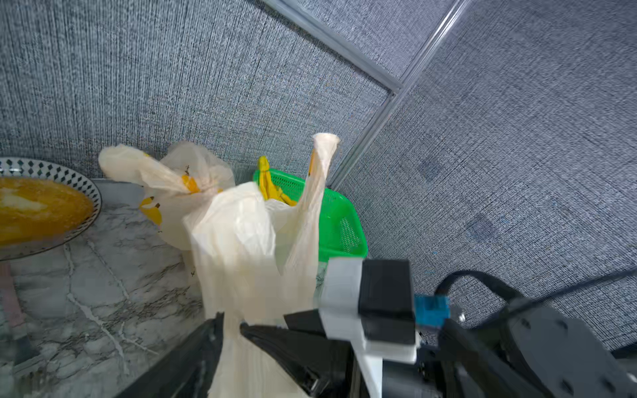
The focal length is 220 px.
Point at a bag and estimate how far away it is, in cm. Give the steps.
Location: (182, 180)
Edges: (140, 207), (188, 141)
Size in pixels = √((188 - 140)² + (207 - 141)²) = 82 px
Real size ≈ 12.5 cm
Distance from the camera = focal length · real size / size in pixels = 220 · 12.5 / 82 = 33.5 cm
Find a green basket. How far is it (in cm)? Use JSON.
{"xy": [341, 236], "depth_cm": 78.1}
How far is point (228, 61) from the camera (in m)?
0.507
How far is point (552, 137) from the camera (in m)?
0.548
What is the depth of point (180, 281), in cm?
44.3
